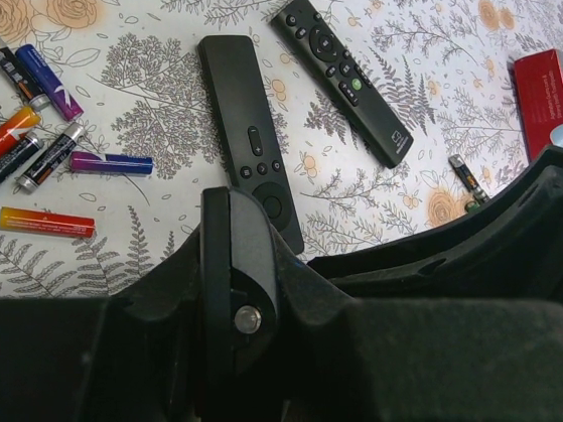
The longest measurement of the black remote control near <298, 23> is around 5.9 inches.
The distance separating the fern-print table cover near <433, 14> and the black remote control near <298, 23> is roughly 7.7 inches.
